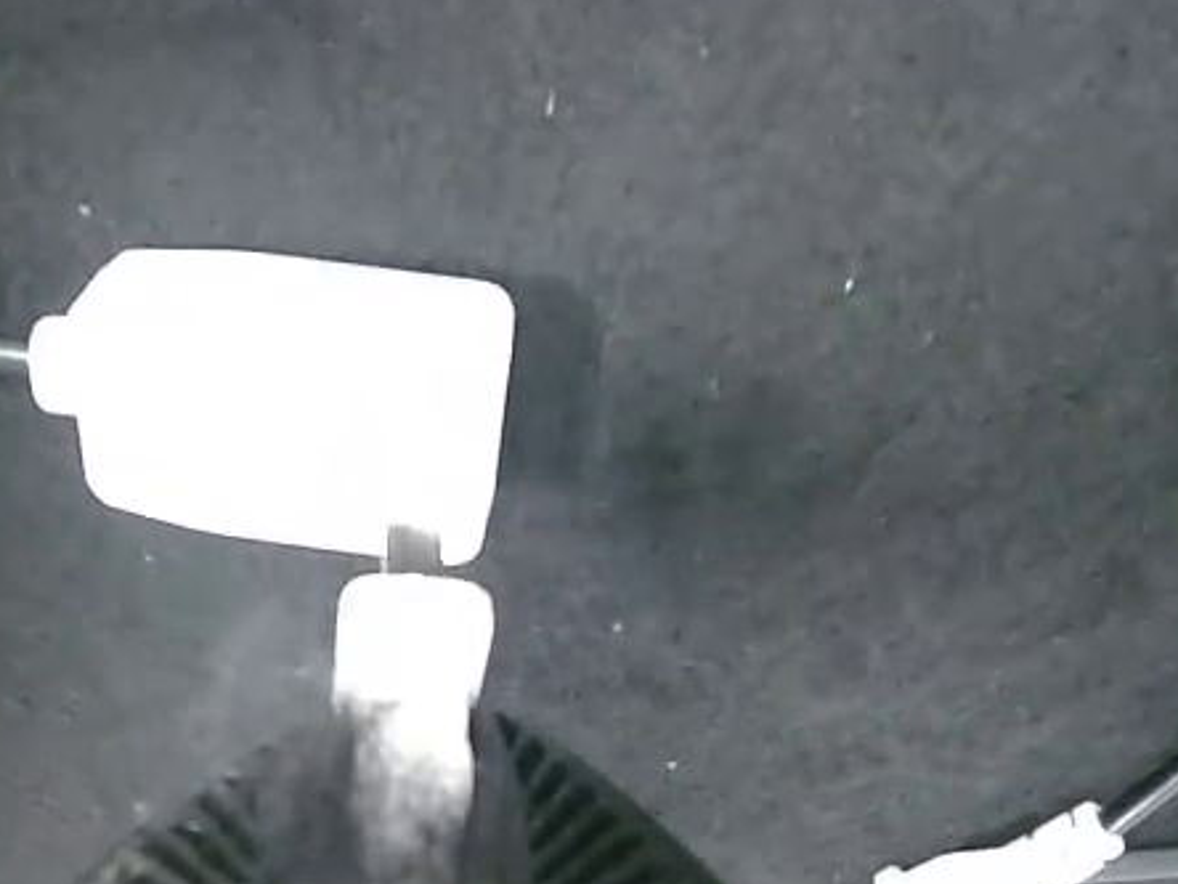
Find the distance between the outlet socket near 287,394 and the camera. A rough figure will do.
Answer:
around 0.13 m
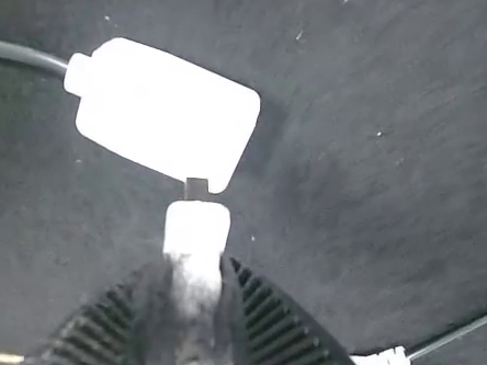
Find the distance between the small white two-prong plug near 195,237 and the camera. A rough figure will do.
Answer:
around 0.12 m
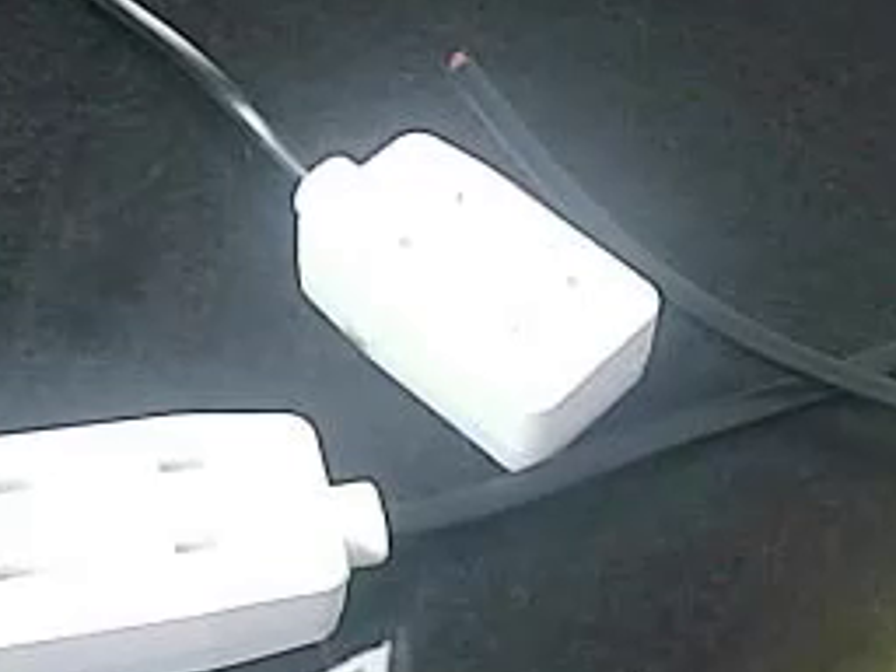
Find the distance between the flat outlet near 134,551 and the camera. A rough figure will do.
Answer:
around 0.19 m
